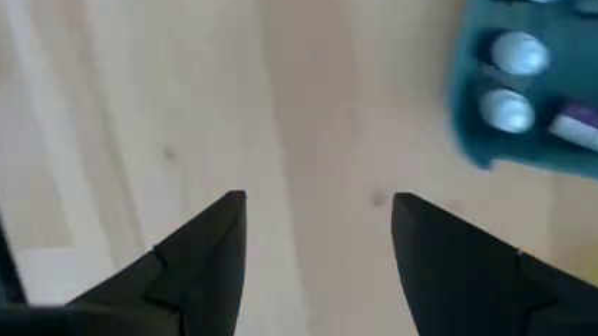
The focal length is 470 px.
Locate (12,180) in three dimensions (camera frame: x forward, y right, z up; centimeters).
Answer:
(28.4, -18.0, -0.8)

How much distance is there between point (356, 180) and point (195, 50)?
0.114 meters

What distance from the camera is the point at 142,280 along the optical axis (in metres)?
0.065

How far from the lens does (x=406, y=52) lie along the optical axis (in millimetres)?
239

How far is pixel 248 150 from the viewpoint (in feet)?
0.866

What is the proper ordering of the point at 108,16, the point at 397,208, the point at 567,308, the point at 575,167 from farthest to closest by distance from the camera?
the point at 108,16 > the point at 575,167 > the point at 397,208 > the point at 567,308

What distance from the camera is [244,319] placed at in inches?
11.99

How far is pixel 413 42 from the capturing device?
237 millimetres

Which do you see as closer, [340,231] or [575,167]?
[575,167]

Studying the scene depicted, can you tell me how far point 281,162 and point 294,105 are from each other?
0.034 metres

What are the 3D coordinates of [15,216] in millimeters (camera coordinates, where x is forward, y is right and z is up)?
(293, -182, -31)

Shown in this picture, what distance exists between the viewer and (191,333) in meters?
0.064

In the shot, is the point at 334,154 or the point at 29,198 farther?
the point at 29,198

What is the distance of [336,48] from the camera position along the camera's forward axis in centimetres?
24.1

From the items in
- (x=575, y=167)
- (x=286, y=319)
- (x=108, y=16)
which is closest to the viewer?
(x=575, y=167)

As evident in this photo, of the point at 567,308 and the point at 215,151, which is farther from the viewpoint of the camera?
the point at 215,151

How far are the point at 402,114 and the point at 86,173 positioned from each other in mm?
189

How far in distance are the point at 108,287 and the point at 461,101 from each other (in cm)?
18.8

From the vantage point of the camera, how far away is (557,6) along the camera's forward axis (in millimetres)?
221

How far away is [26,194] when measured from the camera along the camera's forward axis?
0.287 m

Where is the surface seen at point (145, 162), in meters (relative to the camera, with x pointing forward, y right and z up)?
(0.272, -0.091, 0.003)

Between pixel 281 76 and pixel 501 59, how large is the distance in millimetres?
108

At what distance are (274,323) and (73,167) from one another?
6.24 inches
